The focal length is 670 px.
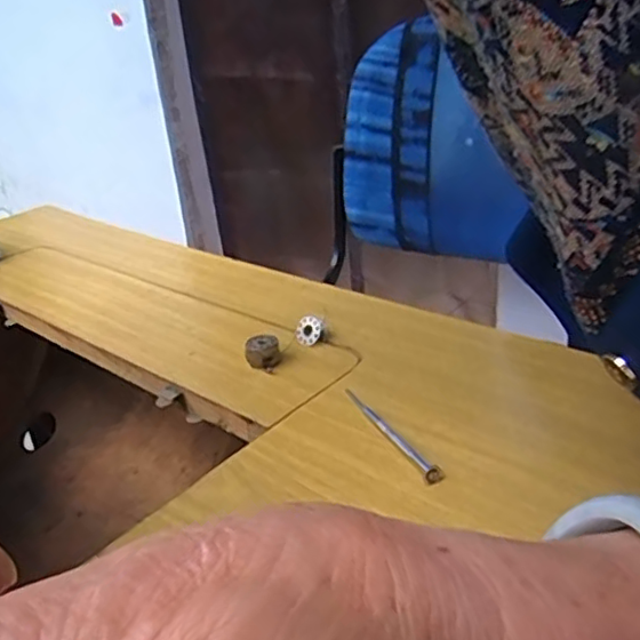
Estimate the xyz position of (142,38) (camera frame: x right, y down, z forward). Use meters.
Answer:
(-0.413, -0.654, 1.561)

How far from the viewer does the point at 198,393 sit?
425 millimetres

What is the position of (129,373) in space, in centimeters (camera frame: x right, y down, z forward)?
(-13.6, 3.8, 47.6)

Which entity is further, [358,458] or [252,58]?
[252,58]

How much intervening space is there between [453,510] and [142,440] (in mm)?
394

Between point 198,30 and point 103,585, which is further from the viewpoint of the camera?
point 198,30

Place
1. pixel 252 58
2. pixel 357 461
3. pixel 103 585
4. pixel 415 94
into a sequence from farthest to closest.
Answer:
pixel 252 58 > pixel 415 94 > pixel 357 461 > pixel 103 585

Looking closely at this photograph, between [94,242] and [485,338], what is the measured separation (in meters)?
0.434

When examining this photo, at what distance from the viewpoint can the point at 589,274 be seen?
217 millimetres

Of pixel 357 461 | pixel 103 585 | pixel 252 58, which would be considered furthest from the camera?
pixel 252 58

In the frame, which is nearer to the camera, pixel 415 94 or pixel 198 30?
pixel 415 94

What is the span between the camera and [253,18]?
4.741 feet

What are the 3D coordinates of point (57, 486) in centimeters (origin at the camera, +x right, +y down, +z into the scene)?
(-25.6, 16.3, 64.9)

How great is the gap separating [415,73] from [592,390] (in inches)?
29.20

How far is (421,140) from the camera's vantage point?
1031mm

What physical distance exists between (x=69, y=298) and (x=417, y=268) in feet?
3.592

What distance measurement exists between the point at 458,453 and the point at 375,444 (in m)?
0.044

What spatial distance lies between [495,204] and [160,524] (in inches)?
32.71

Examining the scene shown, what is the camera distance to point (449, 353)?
0.443 m

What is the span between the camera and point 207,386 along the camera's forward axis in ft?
1.405

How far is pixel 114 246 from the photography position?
68.4 cm

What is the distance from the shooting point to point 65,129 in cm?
178.0

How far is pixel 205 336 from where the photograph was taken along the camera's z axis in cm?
49.2
